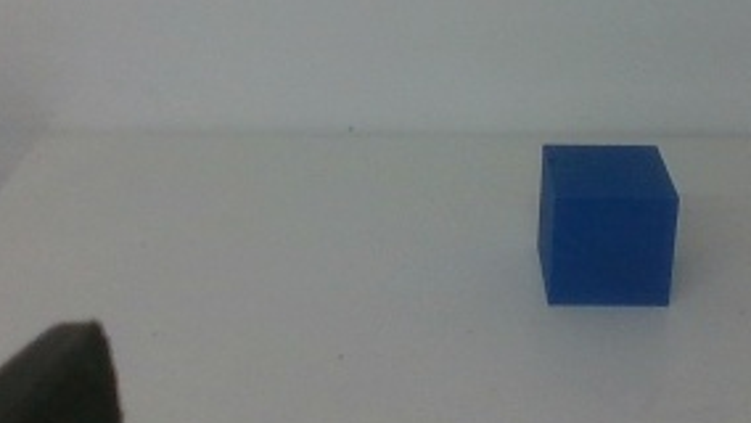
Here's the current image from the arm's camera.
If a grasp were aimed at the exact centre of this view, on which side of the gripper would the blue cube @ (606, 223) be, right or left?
right
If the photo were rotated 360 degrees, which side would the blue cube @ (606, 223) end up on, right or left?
right
